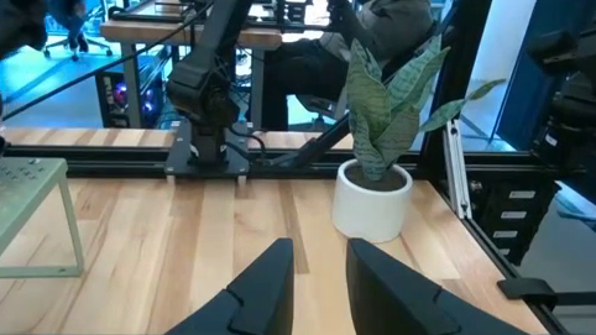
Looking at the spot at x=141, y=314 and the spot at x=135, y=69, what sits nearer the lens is the spot at x=141, y=314.
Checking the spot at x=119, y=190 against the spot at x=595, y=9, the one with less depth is the spot at x=119, y=190.
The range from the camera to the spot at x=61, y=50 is 3.81 m.
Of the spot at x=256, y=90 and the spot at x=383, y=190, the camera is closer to the spot at x=383, y=190.
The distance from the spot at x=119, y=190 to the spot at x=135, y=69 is 1.32 m.
